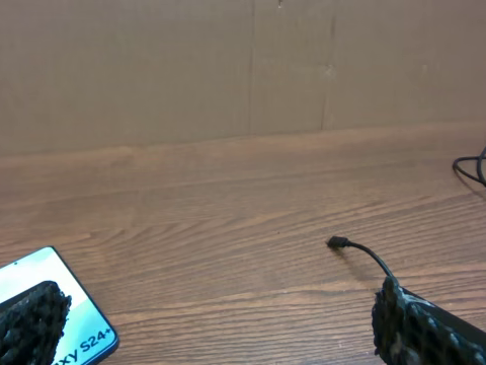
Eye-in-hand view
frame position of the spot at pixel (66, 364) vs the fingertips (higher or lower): Lower
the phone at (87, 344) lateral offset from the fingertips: Left: 106 millimeters
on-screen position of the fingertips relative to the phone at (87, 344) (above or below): Above
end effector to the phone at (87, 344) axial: 103 millimeters
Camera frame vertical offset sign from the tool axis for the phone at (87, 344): Down
